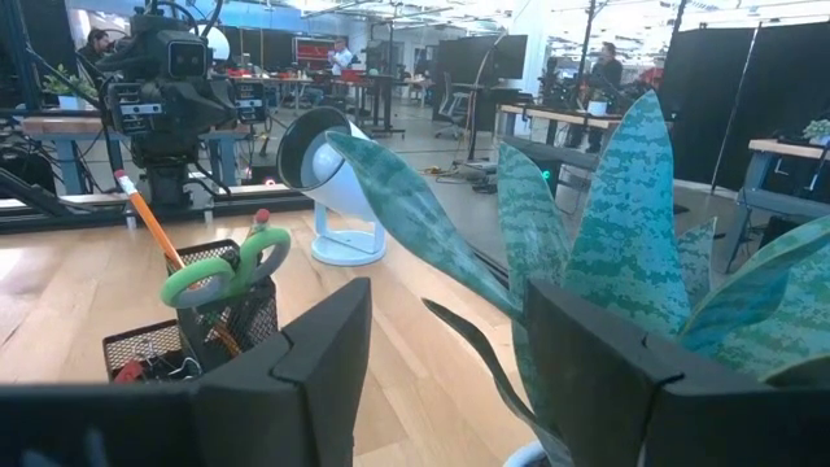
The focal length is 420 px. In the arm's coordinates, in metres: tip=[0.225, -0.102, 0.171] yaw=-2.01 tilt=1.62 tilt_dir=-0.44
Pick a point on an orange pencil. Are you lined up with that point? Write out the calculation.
Orange pencil: pixel (143, 208)
Spot straight below the gripper: below the picture
Offset right in the picture ≈ -0.221 m
Offset up in the picture ≈ 0.220 m
Picture right, in the arm's axes = (cos(yaw), sin(yaw)) = (cos(-2.01), sin(-2.01)) = (-0.425, -0.905)
Picture up, in the arm's axes = (-sin(yaw), cos(yaw)) = (0.905, -0.425)
Move = offset right · picture right + offset up · picture up = -0.221 · (-0.425, -0.905) + 0.220 · (0.905, -0.425) = (0.293, 0.107) m
New position = tip + move = (0.225, -0.102) + (0.293, 0.107) = (0.518, 0.005) m
Distance to move = √(0.293² + 0.107²) = 0.312 m
Lined up (within 0.02 m)? 0.312 ≥ 0.02, so no
